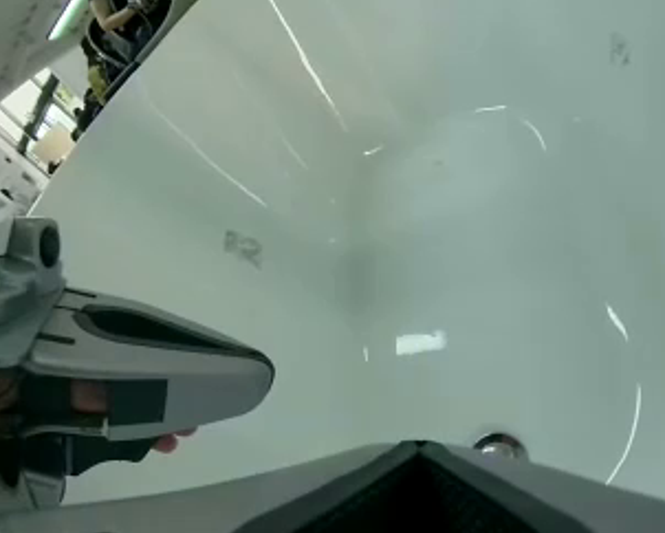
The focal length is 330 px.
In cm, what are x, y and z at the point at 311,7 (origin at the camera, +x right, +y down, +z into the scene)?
(-7.5, -58.7, 67.6)

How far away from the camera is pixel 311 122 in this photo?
71.9 cm

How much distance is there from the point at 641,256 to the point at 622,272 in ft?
0.105

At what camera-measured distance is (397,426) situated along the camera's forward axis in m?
0.396

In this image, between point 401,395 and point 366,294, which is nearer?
point 401,395

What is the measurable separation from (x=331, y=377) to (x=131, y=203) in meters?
0.347

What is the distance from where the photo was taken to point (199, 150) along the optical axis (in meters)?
0.512

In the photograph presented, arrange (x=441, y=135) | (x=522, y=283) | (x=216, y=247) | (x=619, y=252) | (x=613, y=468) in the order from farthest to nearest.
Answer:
(x=441, y=135) > (x=216, y=247) > (x=522, y=283) > (x=619, y=252) > (x=613, y=468)

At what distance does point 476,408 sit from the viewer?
0.344 metres

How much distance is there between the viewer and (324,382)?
1.510 feet

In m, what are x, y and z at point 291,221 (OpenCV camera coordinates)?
(-0.072, -0.078, 0.592)

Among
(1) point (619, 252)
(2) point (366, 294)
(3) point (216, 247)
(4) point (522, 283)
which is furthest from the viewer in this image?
(2) point (366, 294)

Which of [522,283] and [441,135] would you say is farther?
[441,135]

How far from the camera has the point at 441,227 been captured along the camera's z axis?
0.536 meters

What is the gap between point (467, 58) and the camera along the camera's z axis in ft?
2.021

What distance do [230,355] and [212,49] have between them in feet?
2.278

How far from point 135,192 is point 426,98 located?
0.619 m

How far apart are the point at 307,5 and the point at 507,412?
34.72 inches

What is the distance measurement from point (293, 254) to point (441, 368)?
296mm

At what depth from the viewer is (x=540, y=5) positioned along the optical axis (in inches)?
14.05

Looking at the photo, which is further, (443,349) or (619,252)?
(443,349)

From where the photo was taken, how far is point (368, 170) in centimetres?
74.7

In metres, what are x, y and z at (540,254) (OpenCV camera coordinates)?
(0.275, -0.019, 0.387)
